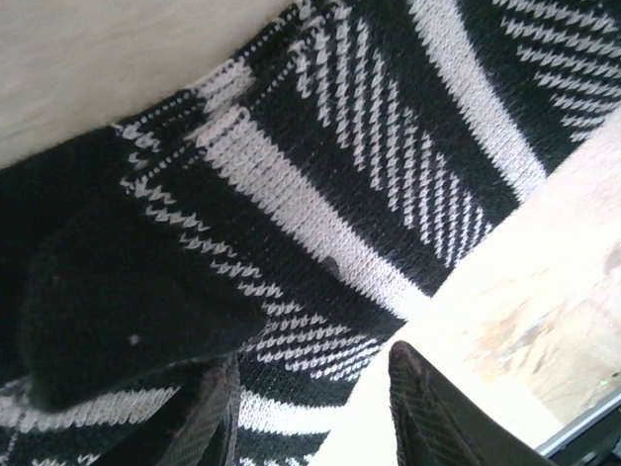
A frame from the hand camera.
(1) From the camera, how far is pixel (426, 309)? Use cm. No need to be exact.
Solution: 13 cm
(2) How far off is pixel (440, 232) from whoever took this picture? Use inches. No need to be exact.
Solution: 4 in
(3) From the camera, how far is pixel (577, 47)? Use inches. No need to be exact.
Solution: 4 in
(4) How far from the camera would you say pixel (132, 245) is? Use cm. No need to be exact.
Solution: 7 cm
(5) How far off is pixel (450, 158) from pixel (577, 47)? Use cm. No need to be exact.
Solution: 4 cm
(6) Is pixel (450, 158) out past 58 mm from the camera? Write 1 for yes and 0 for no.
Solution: 1
